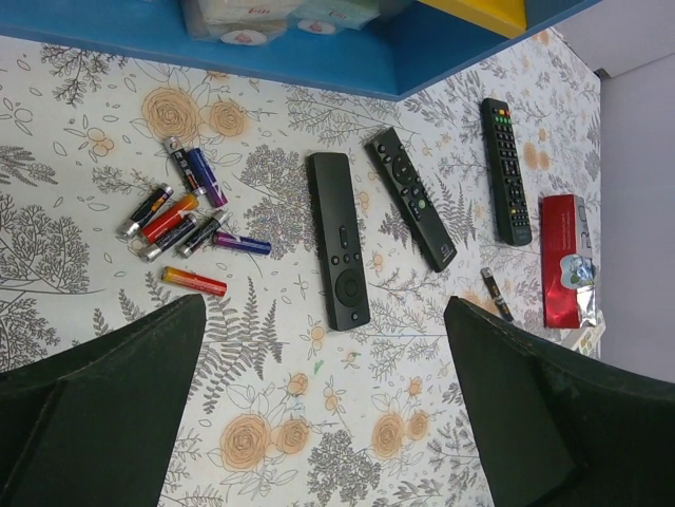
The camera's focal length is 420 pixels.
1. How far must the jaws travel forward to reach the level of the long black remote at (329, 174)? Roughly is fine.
around 193 millimetres
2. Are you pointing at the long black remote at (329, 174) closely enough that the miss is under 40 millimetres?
no
